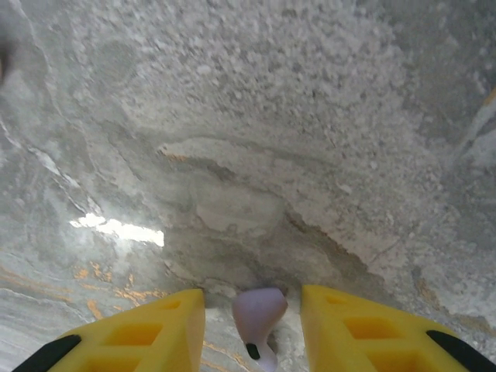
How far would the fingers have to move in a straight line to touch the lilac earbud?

0.004 metres

